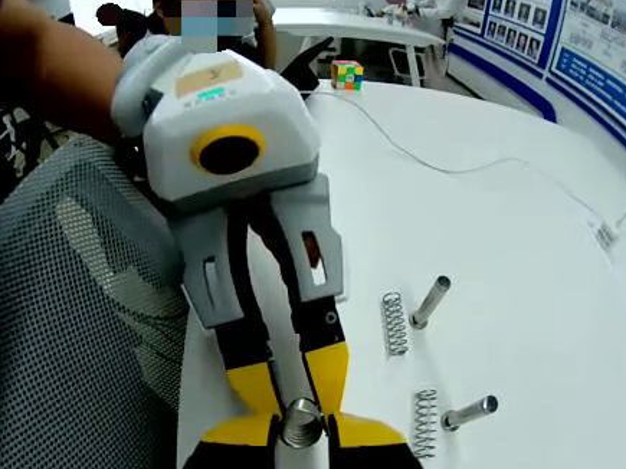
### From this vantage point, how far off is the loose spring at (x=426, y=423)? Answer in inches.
approximately 7.0 inches

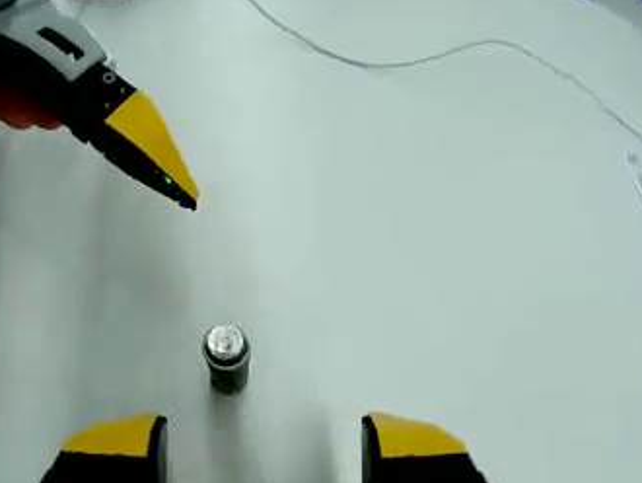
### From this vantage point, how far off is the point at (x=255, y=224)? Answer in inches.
approximately 8.5 inches

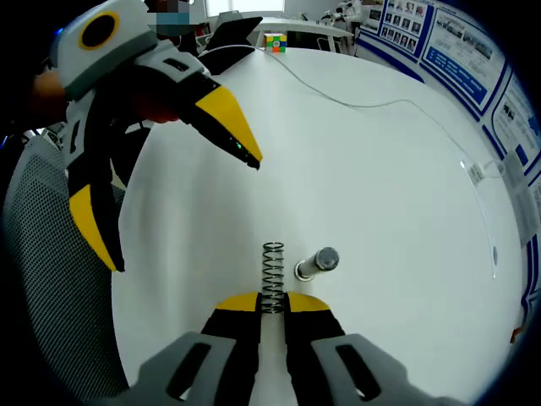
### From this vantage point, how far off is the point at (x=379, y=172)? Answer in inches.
approximately 6.7 inches

